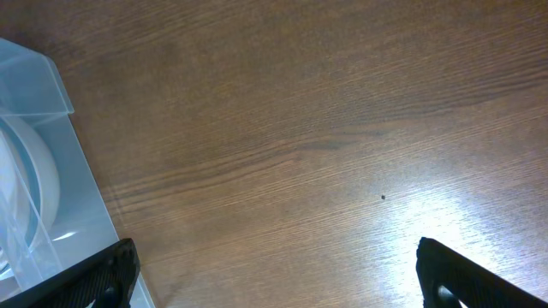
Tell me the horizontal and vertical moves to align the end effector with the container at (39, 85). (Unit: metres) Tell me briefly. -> Move 0.265 m left and 0.011 m up.
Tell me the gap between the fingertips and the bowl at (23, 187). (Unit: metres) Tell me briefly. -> I'd put it at 0.262 m.
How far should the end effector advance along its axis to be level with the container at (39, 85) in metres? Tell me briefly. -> It's 0.241 m.
